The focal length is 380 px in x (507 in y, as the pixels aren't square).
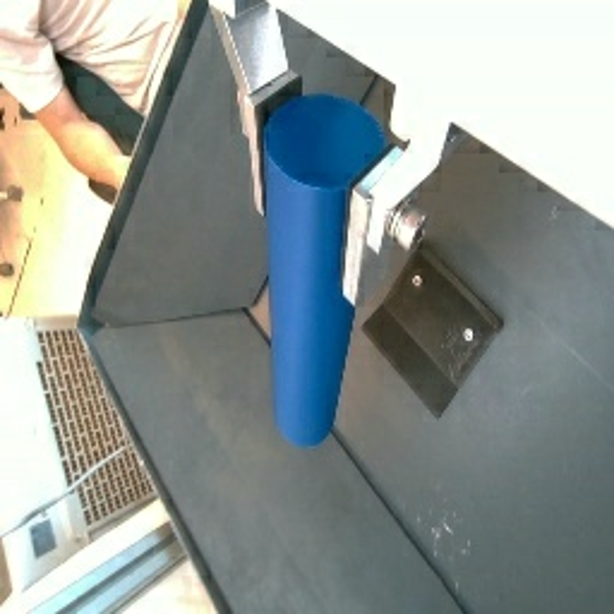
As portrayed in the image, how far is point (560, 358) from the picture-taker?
396 millimetres

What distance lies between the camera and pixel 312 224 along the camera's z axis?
12.4cm

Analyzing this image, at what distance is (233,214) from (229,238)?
2.8cm

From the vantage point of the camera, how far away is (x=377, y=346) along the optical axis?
1.497 feet

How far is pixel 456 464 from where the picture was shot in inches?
17.57

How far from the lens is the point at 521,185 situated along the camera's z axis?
411 mm

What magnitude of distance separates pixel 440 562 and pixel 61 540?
76.4 cm

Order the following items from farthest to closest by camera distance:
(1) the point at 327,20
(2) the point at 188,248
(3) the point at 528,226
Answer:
(2) the point at 188,248 → (3) the point at 528,226 → (1) the point at 327,20

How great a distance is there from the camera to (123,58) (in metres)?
0.796

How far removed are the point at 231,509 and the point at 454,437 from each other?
282mm

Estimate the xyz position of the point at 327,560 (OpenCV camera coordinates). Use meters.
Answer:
(0.033, 0.230, 0.450)

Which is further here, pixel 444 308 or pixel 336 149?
pixel 444 308

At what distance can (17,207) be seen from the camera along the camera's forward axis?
240.4cm

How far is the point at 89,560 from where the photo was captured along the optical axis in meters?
0.459

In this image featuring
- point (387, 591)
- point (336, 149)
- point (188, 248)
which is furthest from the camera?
point (188, 248)

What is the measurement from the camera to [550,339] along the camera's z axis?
400mm

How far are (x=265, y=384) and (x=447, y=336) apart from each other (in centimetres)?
25.3

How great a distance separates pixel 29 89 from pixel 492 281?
904 millimetres

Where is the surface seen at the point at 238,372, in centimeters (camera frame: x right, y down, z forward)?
(-9.0, 7.2, 54.6)

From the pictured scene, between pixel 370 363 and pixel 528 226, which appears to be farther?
pixel 370 363

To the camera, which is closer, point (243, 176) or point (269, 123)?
point (269, 123)

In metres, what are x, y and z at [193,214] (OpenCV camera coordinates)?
(-0.150, -0.097, 0.524)

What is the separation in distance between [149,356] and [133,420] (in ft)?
0.249
